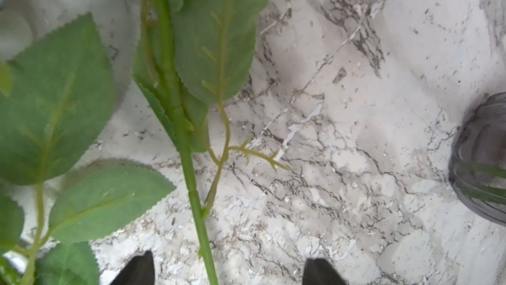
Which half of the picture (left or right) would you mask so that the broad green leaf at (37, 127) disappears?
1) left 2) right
1)
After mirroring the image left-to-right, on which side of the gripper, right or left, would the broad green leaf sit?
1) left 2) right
2)
